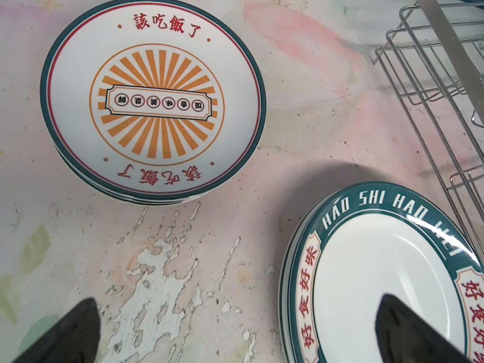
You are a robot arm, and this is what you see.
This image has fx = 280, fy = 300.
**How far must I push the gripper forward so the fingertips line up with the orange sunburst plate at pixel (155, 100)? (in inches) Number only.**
6.9

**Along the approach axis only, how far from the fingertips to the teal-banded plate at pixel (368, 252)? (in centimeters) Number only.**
14.3

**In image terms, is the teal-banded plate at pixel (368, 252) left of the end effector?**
Nope.

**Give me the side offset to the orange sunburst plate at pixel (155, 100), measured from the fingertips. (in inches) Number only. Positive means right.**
-2.7

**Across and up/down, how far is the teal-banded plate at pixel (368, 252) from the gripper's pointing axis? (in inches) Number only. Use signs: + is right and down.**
[5.3, 5.0]

